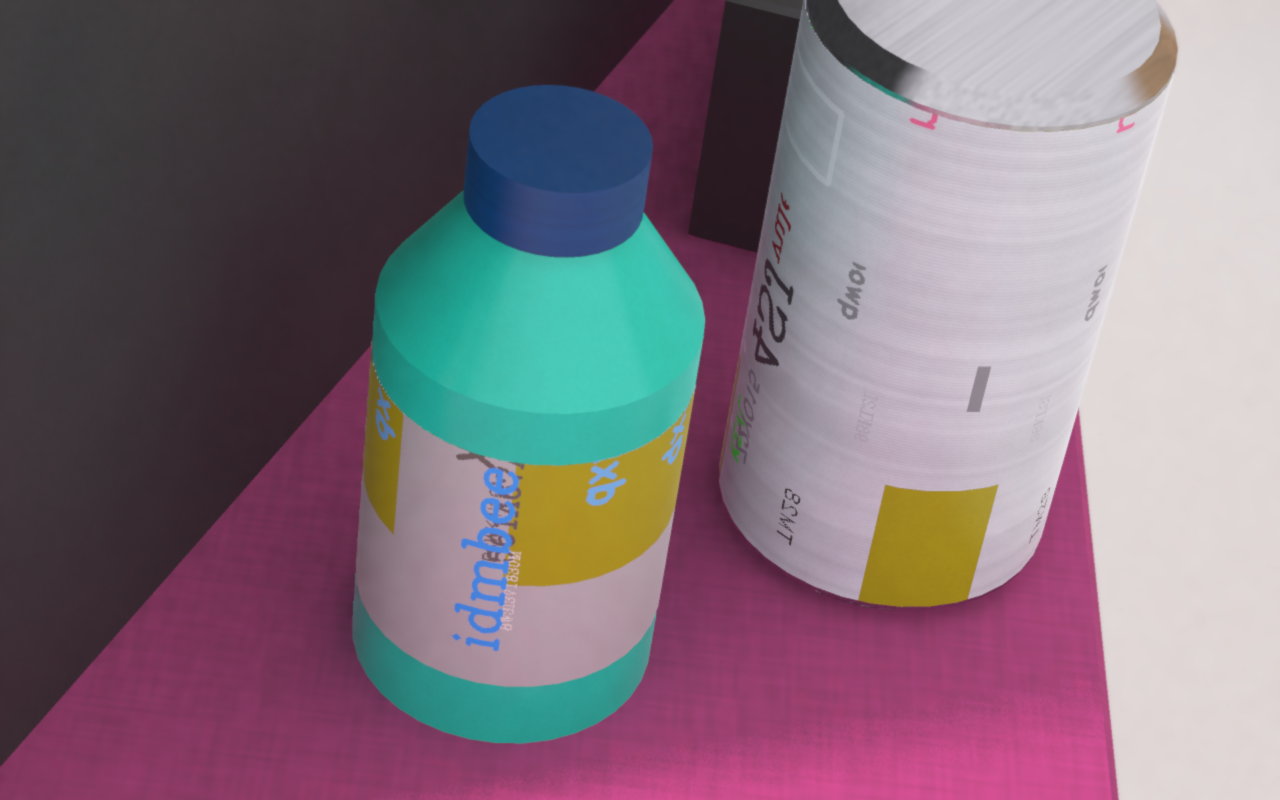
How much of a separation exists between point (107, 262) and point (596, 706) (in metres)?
0.123

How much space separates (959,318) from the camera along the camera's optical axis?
0.495 m

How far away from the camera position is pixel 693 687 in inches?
20.69

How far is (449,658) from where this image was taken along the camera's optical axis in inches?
19.59

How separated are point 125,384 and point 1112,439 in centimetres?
152.3

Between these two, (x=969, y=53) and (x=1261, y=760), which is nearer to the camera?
(x=969, y=53)

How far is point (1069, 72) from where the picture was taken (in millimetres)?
475

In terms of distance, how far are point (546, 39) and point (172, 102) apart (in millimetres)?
176

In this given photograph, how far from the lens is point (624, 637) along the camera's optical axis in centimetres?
50.5

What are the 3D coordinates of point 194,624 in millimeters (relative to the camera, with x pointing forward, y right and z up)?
(523, -83, -42)

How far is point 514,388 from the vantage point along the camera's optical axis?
18.02 inches

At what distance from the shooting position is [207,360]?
0.513 m

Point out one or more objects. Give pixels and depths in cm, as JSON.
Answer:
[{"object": "can", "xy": [935, 284], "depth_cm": 49.1}]

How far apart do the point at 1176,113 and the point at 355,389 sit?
1.776 meters

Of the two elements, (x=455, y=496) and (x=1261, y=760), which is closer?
(x=455, y=496)

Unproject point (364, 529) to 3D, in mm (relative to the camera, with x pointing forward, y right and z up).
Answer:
(502, -49, -23)

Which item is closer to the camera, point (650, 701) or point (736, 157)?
point (650, 701)

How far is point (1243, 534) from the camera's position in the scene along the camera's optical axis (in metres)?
1.888
